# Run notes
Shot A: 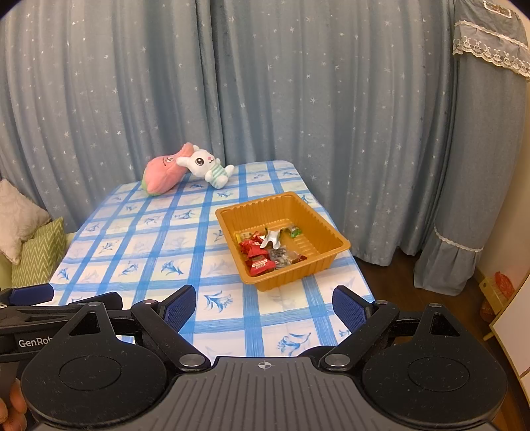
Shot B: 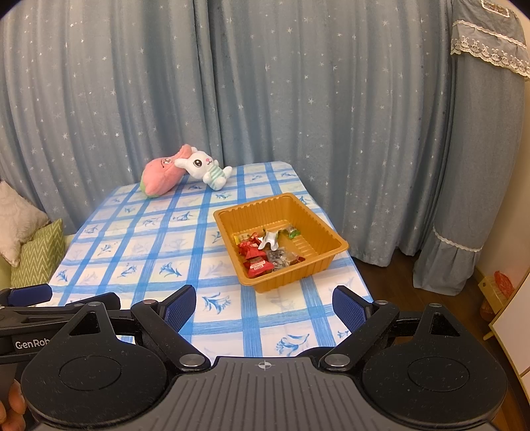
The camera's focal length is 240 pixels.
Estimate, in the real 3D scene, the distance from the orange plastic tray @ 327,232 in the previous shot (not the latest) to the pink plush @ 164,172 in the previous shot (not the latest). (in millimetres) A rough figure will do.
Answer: I get 604 millimetres.
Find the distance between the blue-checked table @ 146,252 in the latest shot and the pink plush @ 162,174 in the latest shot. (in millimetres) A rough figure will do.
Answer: Around 334 millimetres.
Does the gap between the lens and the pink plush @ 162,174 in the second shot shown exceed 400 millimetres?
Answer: yep
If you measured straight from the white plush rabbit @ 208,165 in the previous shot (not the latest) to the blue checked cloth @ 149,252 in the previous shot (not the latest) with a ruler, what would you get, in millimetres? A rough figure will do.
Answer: About 366 millimetres apart.
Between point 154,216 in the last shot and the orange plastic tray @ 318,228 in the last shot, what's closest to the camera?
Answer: The orange plastic tray @ 318,228 in the last shot is nearer.
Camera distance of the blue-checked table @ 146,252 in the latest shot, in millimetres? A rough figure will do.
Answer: Its depth is about 597 millimetres.
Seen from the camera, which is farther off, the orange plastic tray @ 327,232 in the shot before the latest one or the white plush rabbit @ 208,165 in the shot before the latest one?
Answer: Probably the white plush rabbit.
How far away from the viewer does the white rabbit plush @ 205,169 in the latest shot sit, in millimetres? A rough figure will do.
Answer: 807 millimetres from the camera.
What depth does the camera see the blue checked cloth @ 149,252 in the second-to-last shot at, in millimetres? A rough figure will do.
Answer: It's 592 millimetres away.
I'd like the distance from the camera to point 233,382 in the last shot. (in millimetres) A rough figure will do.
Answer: It's about 50 millimetres away.
